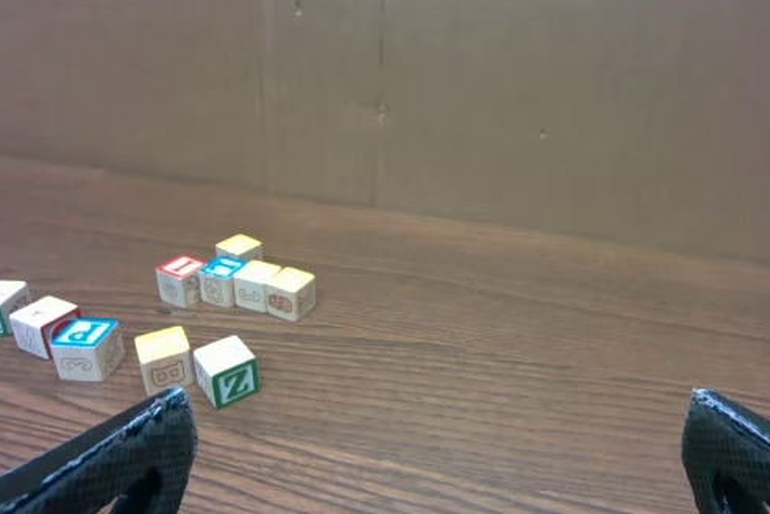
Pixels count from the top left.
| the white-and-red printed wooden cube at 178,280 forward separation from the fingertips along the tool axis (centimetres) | 29 |
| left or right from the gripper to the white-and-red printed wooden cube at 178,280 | left |
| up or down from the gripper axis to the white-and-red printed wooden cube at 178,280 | down |
